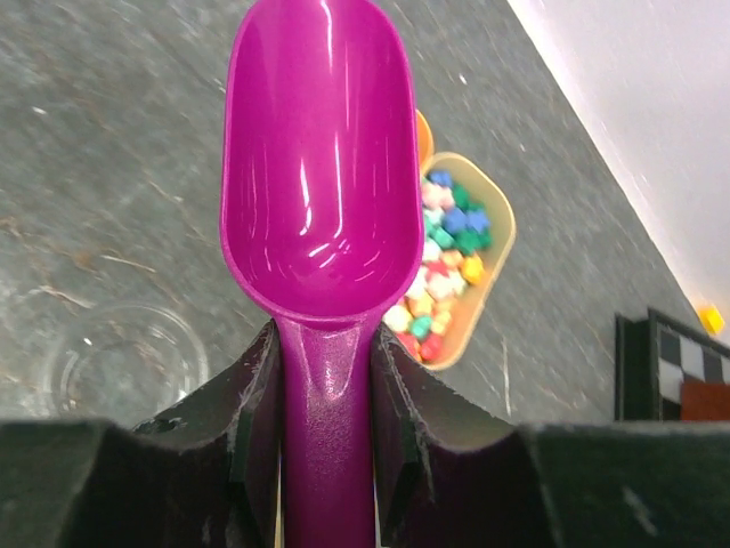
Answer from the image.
> From where the camera is, is the spot at pixel 176,296 the more distant one compared to the spot at pixel 640,385?
no
> Find out if the spot at pixel 293,40 is farther than 10 inches from the camera
no
> Need depth of the spot at pixel 603,384 from the camera. Answer in inches.
20.1
> Do you think the spot at pixel 542,395 or the spot at pixel 406,228 is closer to the camera?
spot at pixel 406,228
> Distance of the spot at pixel 583,357 from the lens in inches?
19.9
> distance the spot at pixel 406,228 and the spot at pixel 542,395
Answer in inches.
14.9
